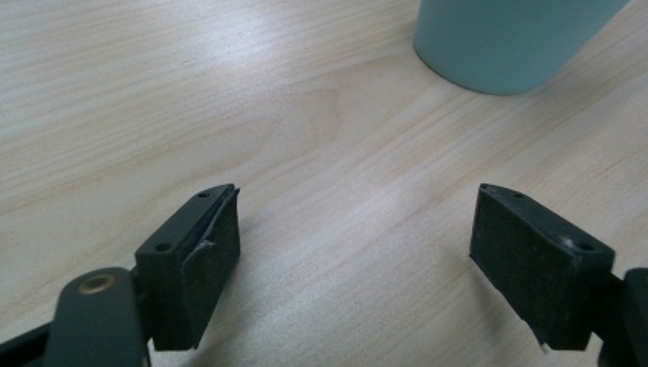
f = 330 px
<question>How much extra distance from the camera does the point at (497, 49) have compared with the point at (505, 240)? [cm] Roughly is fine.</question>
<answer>5 cm</answer>
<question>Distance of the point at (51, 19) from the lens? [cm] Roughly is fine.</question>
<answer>16 cm</answer>
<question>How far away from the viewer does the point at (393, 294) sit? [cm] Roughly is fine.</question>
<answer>10 cm</answer>
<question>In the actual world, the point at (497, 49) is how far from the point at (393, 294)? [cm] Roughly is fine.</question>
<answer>10 cm</answer>
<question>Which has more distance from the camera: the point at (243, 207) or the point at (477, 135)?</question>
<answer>The point at (477, 135)</answer>
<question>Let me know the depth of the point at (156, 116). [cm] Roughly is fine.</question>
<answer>13 cm</answer>
